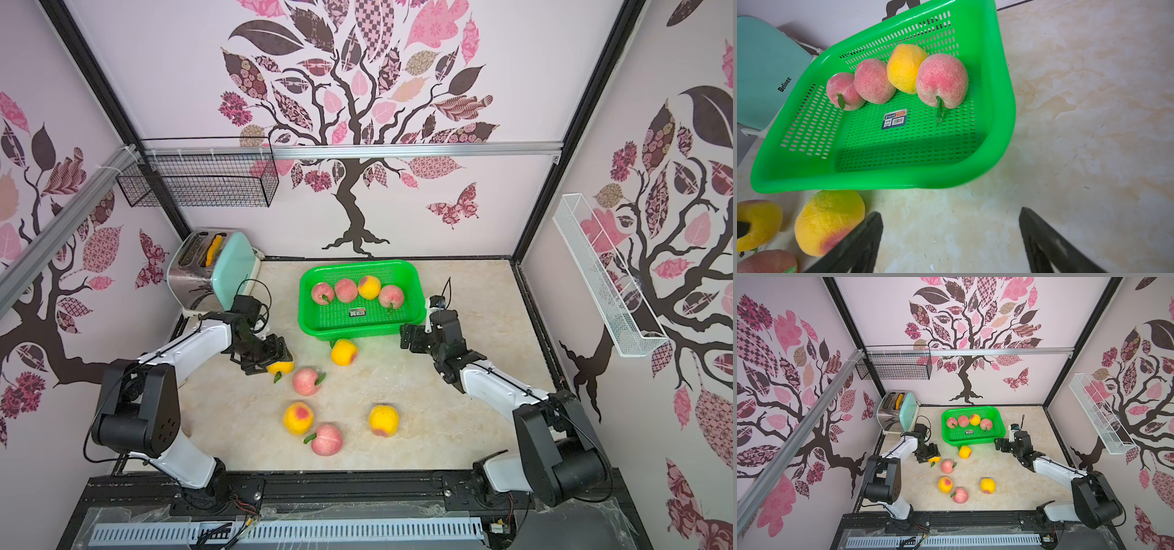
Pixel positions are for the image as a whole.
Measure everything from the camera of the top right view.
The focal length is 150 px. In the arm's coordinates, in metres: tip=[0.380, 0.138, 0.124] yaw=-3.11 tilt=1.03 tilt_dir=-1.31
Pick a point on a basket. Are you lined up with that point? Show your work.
Basket: at (878, 183)
Spot straight below the gripper: (982, 223)
Error right in the picture ≈ -0.080 m
Error up in the picture ≈ 0.030 m
Picture right, in the arm's axes = (cos(yaw), sin(yaw)) = (cos(-3.11), sin(-3.11)) = (-1.000, -0.032)
Picture up, in the arm's axes = (-sin(yaw), cos(yaw)) = (0.032, -1.000)
Move = error right · picture right + error up · picture up = -0.080 · (-1.000, -0.032) + 0.030 · (0.032, -1.000) = (0.081, -0.027) m
New position = tip + move = (0.380, 0.138) + (0.081, -0.027) = (0.461, 0.111) m
Distance to move = √(0.081² + (-0.027)²) = 0.085 m
Lined up (within 0.02 m)? 0.085 ≥ 0.02, so no
